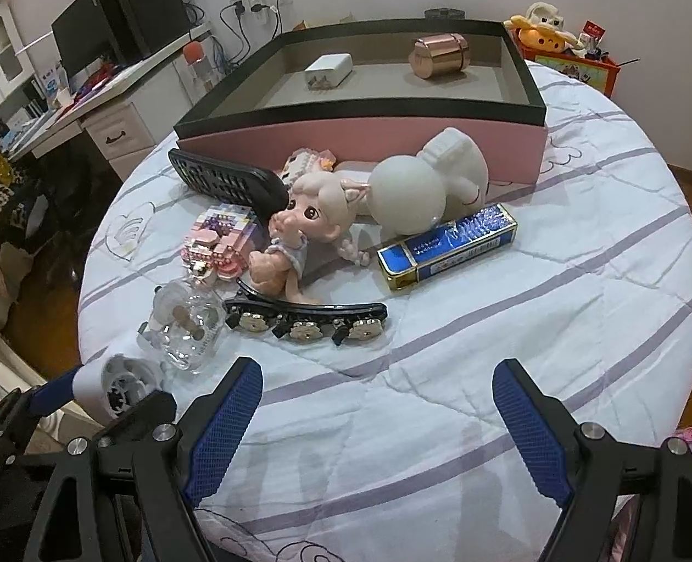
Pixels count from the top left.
Q: Is the separation between the white block located at 328,71 and the camera under 20 in?
A. Yes
B. No
A: A.
Q: Is the separation between the white figurine located at 426,185 and the camera under 3.9 in?
A. Yes
B. No
A: B.
Q: Is the separation between the doll located at 302,227 and the camera under 3 in?
A. No
B. Yes
A: A.
Q: Is the separation between the black hair clip located at 305,317 and the camera under 15 in?
A. Yes
B. No
A: A.
Q: Is the separation between pixel 241,82 and the camera under 30 in?
A. No
B. Yes
A: B.
Q: Is the separation between the black remote located at 227,178 and the camera under 20 in?
A. Yes
B. No
A: A.
